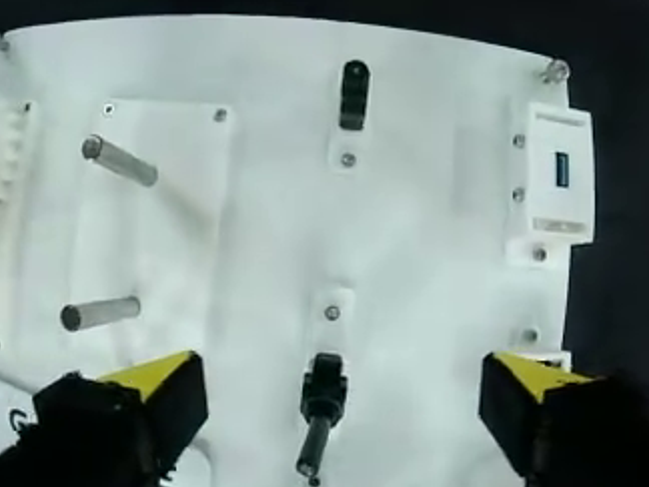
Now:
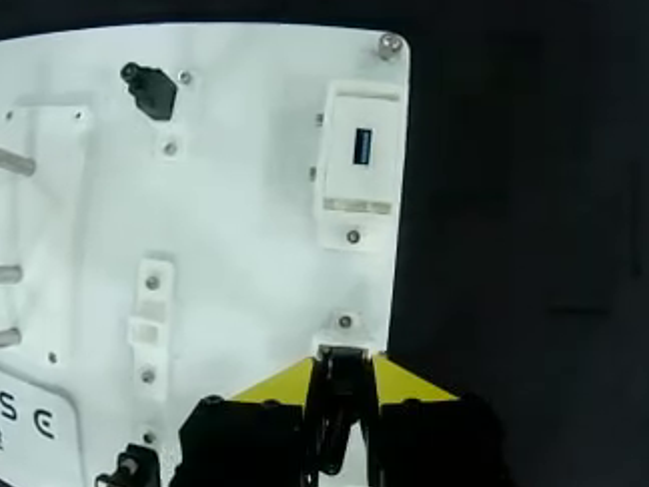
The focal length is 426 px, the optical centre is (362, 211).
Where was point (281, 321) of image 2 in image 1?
[471, 339]
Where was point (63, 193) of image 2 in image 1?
[198, 206]
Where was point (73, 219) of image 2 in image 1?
[214, 237]
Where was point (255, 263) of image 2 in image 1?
[446, 283]
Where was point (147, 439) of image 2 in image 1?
[313, 484]
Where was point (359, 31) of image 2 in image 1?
[520, 51]
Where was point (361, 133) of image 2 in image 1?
[559, 156]
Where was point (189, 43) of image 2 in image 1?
[344, 44]
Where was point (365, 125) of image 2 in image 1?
[562, 149]
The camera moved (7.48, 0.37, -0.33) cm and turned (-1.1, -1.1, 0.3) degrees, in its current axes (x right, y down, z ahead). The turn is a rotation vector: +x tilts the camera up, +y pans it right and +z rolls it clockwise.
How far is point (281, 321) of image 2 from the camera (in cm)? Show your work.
Match in image 1: (471, 339)
Lens distortion: too large to triangulate
Depth by eye ~ 15.5 cm
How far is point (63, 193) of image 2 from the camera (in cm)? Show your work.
Match in image 1: (198, 206)
Lens distortion: too large to triangulate
Depth by eye ~ 15.4 cm
